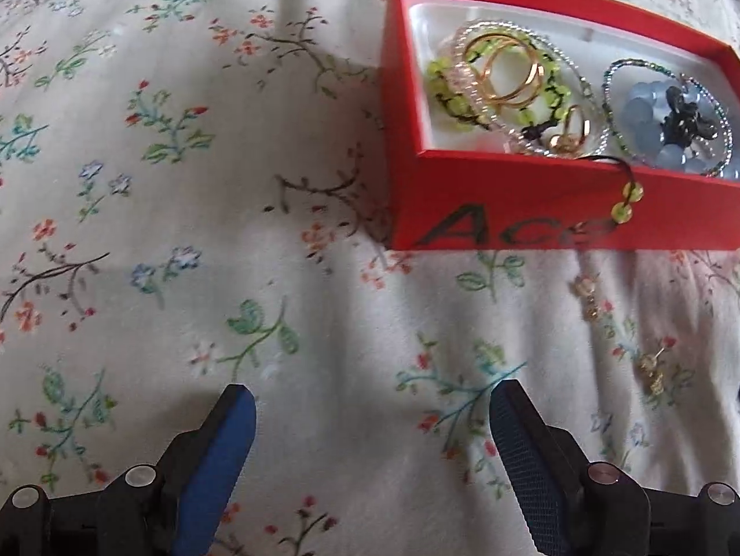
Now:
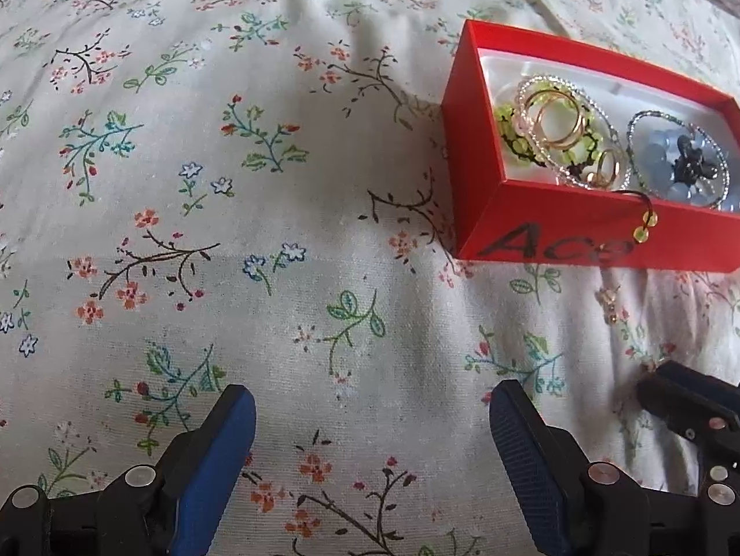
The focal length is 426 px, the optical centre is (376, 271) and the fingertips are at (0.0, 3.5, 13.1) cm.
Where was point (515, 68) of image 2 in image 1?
[459, 15]
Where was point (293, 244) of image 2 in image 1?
[186, 248]
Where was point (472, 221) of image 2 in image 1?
[399, 204]
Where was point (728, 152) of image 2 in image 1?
[728, 108]
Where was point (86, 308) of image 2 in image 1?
out of view
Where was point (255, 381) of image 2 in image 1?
[147, 412]
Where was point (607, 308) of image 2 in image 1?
[585, 301]
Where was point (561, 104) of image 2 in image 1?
[517, 53]
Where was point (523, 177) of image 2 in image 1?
[458, 145]
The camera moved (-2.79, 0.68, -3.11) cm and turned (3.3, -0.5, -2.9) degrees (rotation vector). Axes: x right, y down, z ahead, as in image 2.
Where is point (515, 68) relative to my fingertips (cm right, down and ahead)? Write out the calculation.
In image 1: (459, 15)
Lens distortion: too large to triangulate
Depth by eye ≈ 17.6 cm
Right of the camera ≈ 6.5 cm
Down from the camera ≈ -9.5 cm
From the fingertips = (right, down, depth) − fingertips = (6.5, -9.5, 17.6) − (0.0, 3.5, 13.1) = (6.5, -13.0, 4.5) cm
Is that point where the fingertips would close? no
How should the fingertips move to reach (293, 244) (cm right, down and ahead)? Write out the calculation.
In image 1: (186, 248)
Lens distortion: too large to triangulate
Depth by eye ≈ 16.0 cm
Right of the camera = (x − centre x) × depth ÷ focal length = (293 − 376) × 16.0 ÷ 426 = -3.1 cm
Down from the camera = (y − centre y) × depth ÷ focal length = (244 − 271) × 16.0 ÷ 426 = -1.0 cm
From the fingertips = (right, down, depth) − fingertips = (-3.1, -1.0, 16.0) − (0.0, 3.5, 13.1) = (-3.1, -4.5, 2.9) cm
Is that point where the fingertips would close? no
